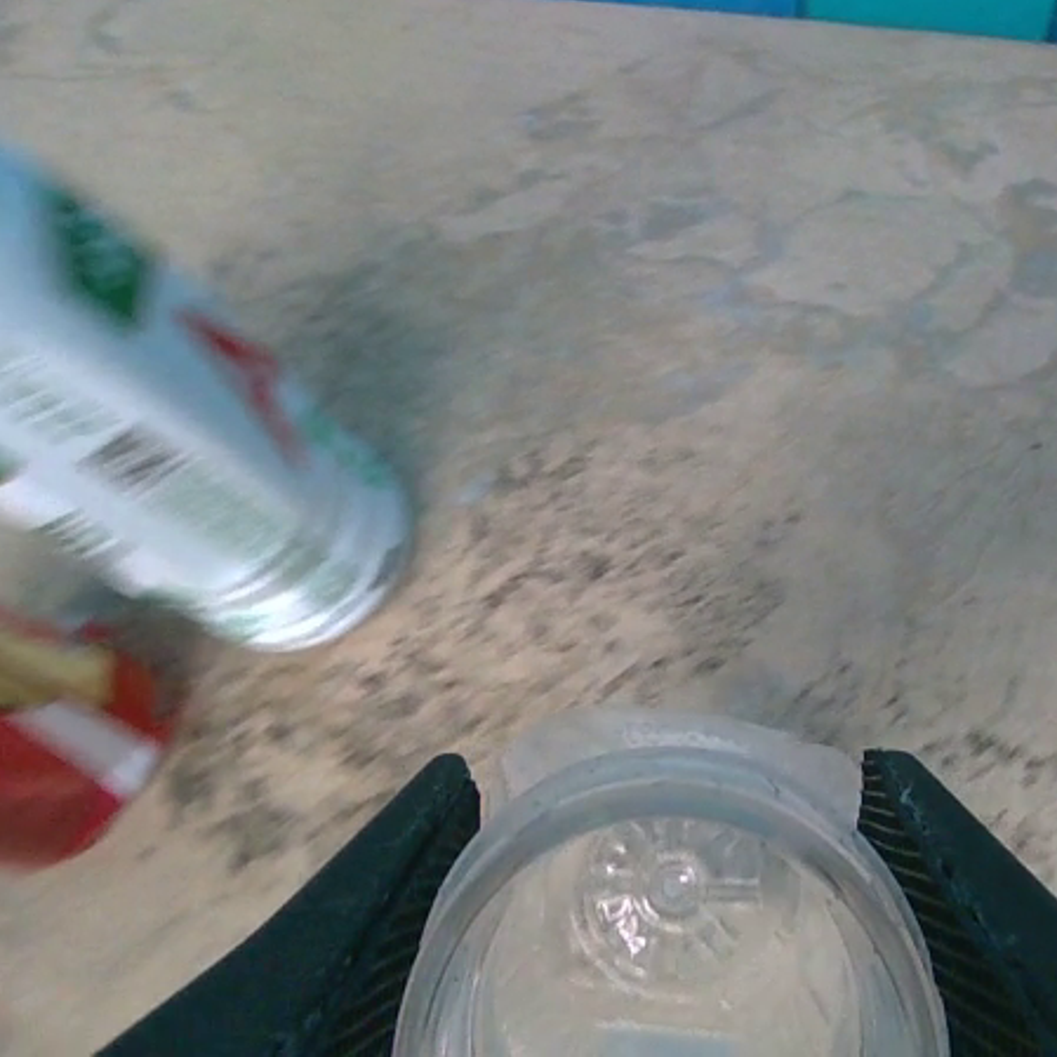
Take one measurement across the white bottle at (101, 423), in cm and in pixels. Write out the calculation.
Physical span ≈ 5.8 cm
Opposite edges: (37, 531), (187, 281)
Span in pixels = sqrt((187 - 37)^2 + (531 - 281)^2) = 292 px
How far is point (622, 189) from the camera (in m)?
0.331
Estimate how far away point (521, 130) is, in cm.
34.8
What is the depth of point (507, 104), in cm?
35.3
